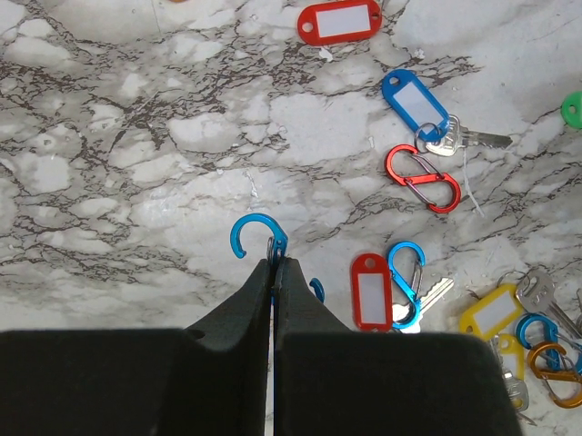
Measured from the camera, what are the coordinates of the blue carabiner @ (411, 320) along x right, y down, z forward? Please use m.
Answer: (0.069, 0.057, 0.209)
